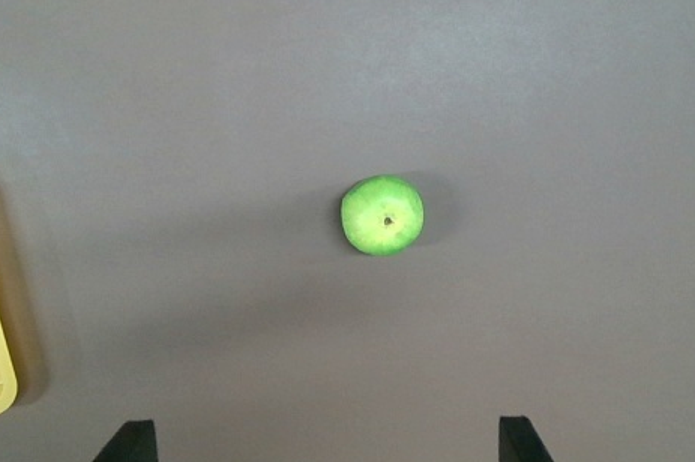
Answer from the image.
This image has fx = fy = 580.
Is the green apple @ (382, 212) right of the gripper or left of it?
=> right
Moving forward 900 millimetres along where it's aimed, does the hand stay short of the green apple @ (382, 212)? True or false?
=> false
